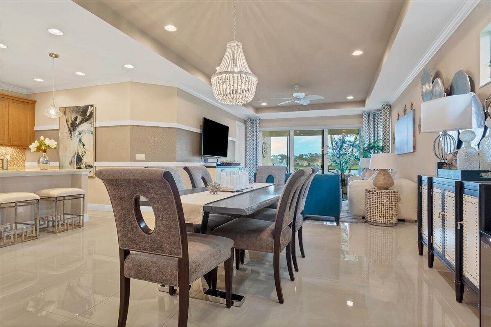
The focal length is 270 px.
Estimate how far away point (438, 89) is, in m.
3.264
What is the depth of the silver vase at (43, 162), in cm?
395.9
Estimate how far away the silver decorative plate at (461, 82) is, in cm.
274.0
